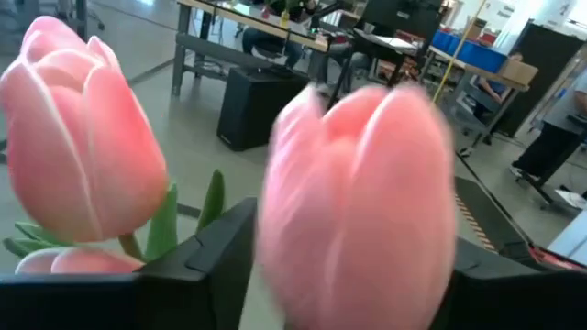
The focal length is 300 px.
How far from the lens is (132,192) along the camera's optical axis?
0.104 m

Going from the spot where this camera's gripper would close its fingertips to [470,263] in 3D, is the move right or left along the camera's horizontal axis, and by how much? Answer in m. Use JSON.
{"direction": "right", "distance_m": 0.026}

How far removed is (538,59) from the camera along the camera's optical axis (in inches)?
154.47

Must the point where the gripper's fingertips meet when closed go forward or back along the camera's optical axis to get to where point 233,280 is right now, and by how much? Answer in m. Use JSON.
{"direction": "back", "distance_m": 0.035}

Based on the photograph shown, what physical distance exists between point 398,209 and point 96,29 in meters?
4.223

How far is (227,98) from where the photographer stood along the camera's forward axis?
2109mm

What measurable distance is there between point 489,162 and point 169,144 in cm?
356.9

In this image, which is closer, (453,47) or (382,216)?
(382,216)

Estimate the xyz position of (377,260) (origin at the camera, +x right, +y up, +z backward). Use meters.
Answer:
(0.018, -0.020, -0.061)

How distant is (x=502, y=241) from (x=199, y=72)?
9.578ft

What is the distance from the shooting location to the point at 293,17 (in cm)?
253.5

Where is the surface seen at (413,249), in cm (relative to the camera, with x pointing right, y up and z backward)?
(2.5, -1.8, -6.1)

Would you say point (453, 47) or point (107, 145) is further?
point (453, 47)

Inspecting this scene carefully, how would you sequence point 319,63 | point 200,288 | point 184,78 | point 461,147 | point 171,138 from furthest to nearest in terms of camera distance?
1. point 461,147
2. point 184,78
3. point 319,63
4. point 171,138
5. point 200,288

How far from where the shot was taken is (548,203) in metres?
2.990

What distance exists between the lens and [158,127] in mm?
2148

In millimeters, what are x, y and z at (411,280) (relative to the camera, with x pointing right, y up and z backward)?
(24, -24, -61)

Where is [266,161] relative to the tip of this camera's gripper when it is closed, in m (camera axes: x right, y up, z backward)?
(-0.197, 0.020, -2.097)

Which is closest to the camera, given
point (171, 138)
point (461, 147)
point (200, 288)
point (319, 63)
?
point (200, 288)

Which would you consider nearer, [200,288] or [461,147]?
[200,288]

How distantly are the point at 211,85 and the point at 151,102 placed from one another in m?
0.772

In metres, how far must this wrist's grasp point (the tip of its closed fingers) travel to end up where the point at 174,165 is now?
1.900

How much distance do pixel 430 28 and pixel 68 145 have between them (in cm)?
297.8

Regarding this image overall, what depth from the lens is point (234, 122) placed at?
2115mm

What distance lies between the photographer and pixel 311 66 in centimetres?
248.1

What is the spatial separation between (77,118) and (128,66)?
3.211m

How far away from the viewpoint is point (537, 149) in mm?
3080
